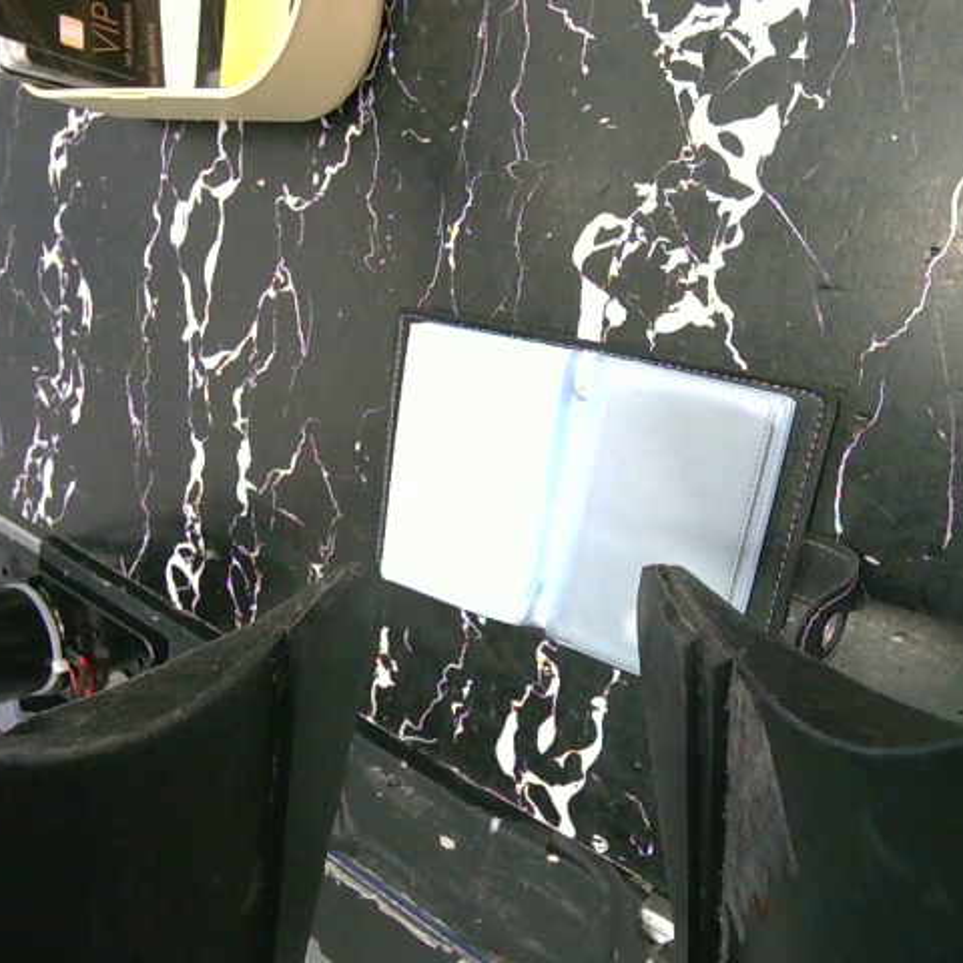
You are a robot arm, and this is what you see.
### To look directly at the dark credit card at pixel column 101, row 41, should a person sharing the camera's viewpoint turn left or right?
Left.

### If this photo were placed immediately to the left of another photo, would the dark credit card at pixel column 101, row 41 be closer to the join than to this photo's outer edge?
No.

